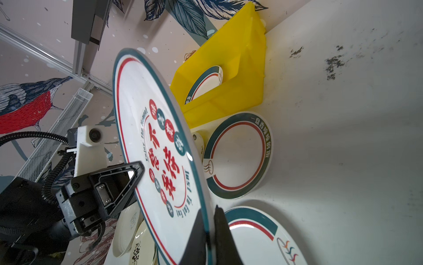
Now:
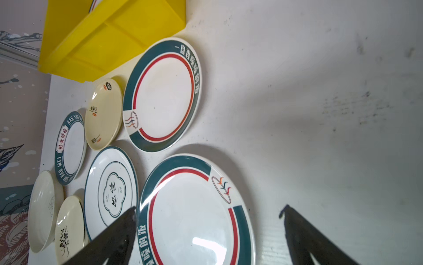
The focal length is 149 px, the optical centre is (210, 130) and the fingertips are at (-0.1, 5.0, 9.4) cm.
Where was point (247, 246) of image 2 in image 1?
out of view
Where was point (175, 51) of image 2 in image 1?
[250, 121]
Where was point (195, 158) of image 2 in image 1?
[263, 214]
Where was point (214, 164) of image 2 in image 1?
[281, 226]
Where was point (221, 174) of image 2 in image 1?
[288, 238]
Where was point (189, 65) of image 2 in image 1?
[262, 133]
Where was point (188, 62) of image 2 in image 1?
[261, 131]
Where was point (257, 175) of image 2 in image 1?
[327, 251]
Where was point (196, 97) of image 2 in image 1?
[267, 160]
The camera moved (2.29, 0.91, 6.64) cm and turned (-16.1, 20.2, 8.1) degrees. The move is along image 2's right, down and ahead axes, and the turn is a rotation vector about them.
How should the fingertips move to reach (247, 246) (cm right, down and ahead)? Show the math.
Same point in image 1: out of view, so can't triangulate
Depth by eye ≈ 15.3 cm
Right of the camera ≈ 3.7 cm
Down from the camera ≈ 11.2 cm
Offset = (right, down, depth) − fingertips = (3.7, 11.2, 15.3) − (-0.1, 5.0, 9.4) = (3.8, 6.2, 5.9) cm
Would the fingertips close on that exact spot? no
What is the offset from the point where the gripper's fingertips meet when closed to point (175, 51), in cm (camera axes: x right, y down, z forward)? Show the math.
Same point in image 1: (250, 121)
Lens distortion: small, but non-square pixels can throw off triangulation
Depth by eye ≈ 24.7 cm
Right of the camera ≈ -5.9 cm
Down from the camera ≈ -12.2 cm
Offset = (right, down, depth) − fingertips = (-5.9, -12.2, 24.7) − (-0.1, 5.0, 9.4) = (-5.8, -17.2, 15.3) cm
Would the fingertips close on that exact spot? no
